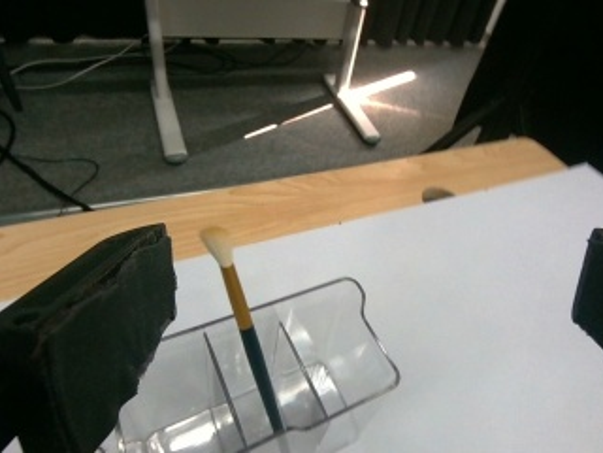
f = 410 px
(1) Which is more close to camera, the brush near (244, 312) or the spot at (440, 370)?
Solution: The brush near (244, 312) is in front.
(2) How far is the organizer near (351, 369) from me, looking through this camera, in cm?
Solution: Roughly 24.5cm.
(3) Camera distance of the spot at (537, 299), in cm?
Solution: 36.3cm or so.
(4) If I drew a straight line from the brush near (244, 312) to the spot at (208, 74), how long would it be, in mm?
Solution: I get 1806mm.
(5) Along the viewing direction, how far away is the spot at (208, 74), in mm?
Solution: Approximately 1819mm.
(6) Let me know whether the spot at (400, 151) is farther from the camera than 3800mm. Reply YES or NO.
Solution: NO
